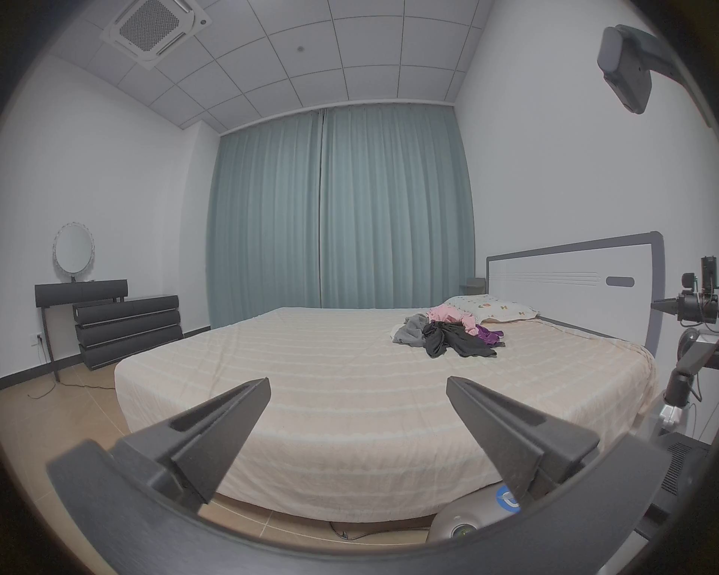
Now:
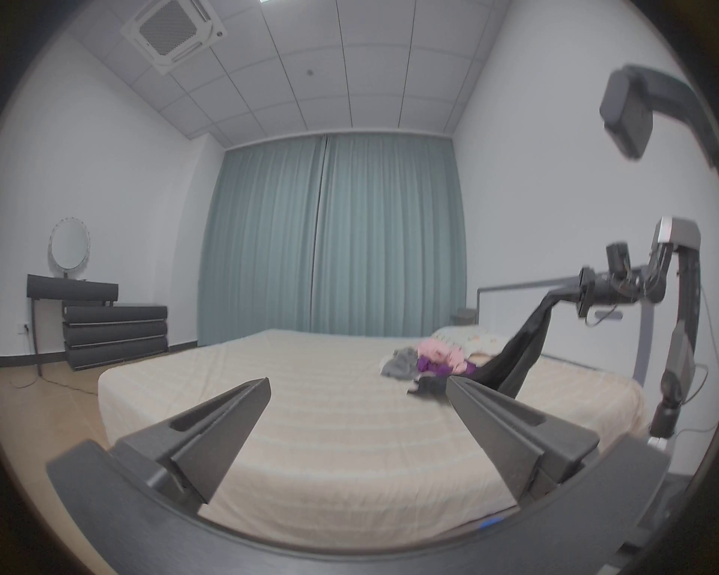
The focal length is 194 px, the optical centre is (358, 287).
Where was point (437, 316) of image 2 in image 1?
[447, 285]
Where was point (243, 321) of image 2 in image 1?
[253, 303]
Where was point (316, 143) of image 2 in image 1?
[312, 119]
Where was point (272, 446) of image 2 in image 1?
[288, 413]
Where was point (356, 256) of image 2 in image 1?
[362, 229]
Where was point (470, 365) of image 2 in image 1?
[482, 329]
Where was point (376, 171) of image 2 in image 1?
[377, 143]
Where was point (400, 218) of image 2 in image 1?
[405, 188]
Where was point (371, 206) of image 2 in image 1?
[374, 179]
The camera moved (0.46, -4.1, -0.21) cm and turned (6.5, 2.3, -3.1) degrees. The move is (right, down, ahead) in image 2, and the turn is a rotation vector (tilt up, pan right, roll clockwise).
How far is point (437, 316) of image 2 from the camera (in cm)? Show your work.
Same point in image 1: (447, 285)
Lens distortion: small
Corrected for the turn = (447, 285) rotated by (-6.5, -2.3, 3.1) degrees = (438, 311)
Parallax in y = 311 - 316 = -5 px, too small to triangulate
Estimated depth ≈ 199.7 cm
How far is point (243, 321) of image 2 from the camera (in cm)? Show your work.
Same point in image 1: (253, 303)
Lens distortion: too large to triangulate
Estimated depth ≈ 207.5 cm
